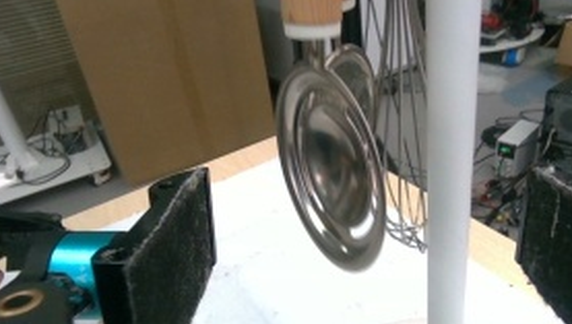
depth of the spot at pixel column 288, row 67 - 243.5 centimeters
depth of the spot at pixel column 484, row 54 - 269.7 centimeters
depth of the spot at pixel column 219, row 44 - 196.5 centimeters
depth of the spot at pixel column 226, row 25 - 194.6 centimeters
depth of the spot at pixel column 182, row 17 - 186.2 centimeters
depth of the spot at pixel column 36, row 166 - 213.1 centimeters
